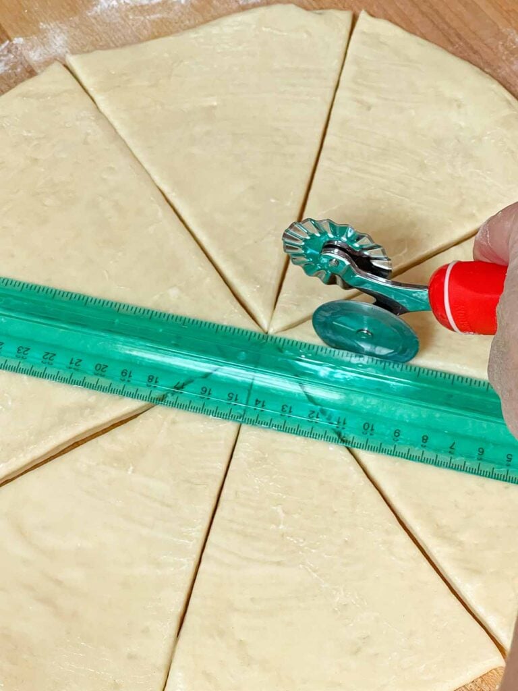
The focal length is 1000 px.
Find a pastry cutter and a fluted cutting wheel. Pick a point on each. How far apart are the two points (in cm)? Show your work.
Pastry cutter: at (392, 297), depth ≈ 35.0 cm
Fluted cutting wheel: at (335, 239), depth ≈ 34.3 cm
Gap in the image plane ≈ 2.8 cm
Depth gap = 35.0 − 34.3 = 0.7 cm
Distance = √(gap in the image plane² + depth gap²) = √(2.8² + 0.7²) = 2.9 cm
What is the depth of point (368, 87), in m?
0.42
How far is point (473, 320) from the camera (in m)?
0.33
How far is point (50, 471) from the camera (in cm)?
37.3
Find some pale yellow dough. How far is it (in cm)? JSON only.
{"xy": [228, 126], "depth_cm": 41.9}
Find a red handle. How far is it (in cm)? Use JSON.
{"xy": [467, 295], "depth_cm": 32.2}
